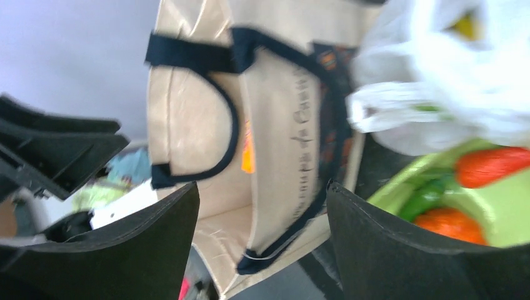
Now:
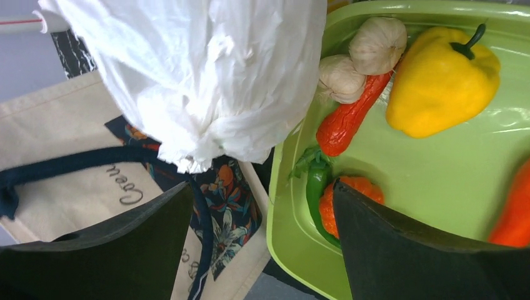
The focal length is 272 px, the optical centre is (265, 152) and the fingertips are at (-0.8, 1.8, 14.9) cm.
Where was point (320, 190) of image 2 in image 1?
[424, 209]
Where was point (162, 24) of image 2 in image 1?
out of view
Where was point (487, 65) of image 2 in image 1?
out of view
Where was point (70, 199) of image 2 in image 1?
[272, 86]
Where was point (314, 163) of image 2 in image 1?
[435, 183]
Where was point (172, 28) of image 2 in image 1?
out of view
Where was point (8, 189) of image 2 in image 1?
[255, 45]
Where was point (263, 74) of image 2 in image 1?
out of view
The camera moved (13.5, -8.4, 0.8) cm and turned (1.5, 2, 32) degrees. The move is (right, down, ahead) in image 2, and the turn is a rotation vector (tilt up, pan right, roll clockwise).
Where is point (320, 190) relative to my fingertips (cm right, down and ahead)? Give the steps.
Same point in image 1: (424, 209)
Lens distortion: small
With the camera's turn undone = (424, 209) rotated by (-1.5, -2, -32) degrees = (420, 126)
Shift in x = 420 - 320 = 100 px
Pixels from centre = 420 - 265 = 155 px
Depth = (focal length * move right - pixels from centre * move ahead) / shift = (272 * 13.5 - 155 * 0.8) / 100 = (3672 - 124) / 100 = 3548 / 100 = 35.5 cm
Right of the camera = (x - centre x) * depth / focal length = (320 - 265) * 35.5 / 272 = 7.2 cm
Down from the camera = (y - centre y) * depth / focal length = (190 - 152) * 35.5 / 272 = 5.0 cm
Offset = (right, down, depth) - fingertips = (7.2, 5.0, 35.5) - (-0.8, 1.8, 14.9) = (8.0, 3.2, 20.6) cm
Would the fingertips close on that exact spot? no
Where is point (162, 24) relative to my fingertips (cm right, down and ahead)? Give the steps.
Same point in image 1: out of view, so can't triangulate
Estimated depth: about 14.3 cm
Right of the camera = (x - centre x) * depth / focal length = (162 - 265) * 14.3 / 272 = -5.4 cm
Down from the camera = (y - centre y) * depth / focal length = (24 - 152) * 14.3 / 272 = -6.7 cm
Offset = (right, down, depth) - fingertips = (-5.4, -6.7, 14.3) - (-0.8, 1.8, 14.9) = (-4.6, -8.5, -0.6) cm
Would the fingertips close on that exact spot? no
